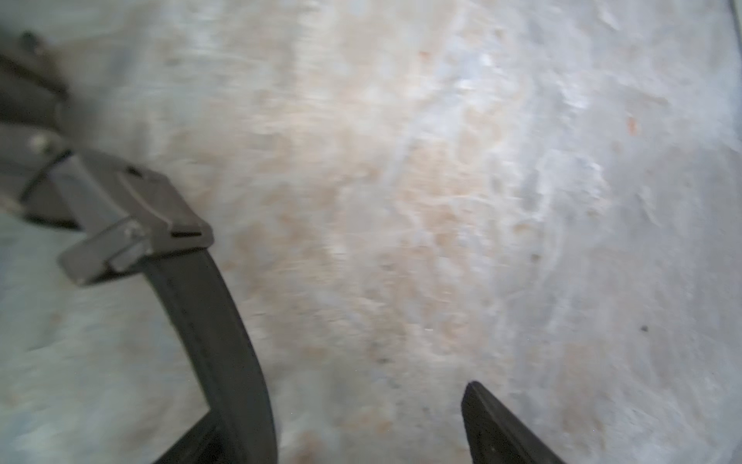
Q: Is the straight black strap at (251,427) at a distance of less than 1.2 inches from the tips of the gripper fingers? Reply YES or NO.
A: NO
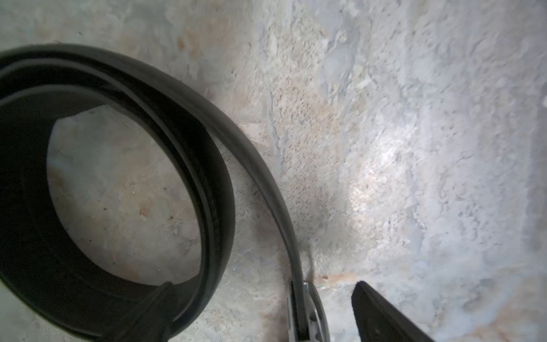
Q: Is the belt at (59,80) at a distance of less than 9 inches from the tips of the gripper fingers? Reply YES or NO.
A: YES
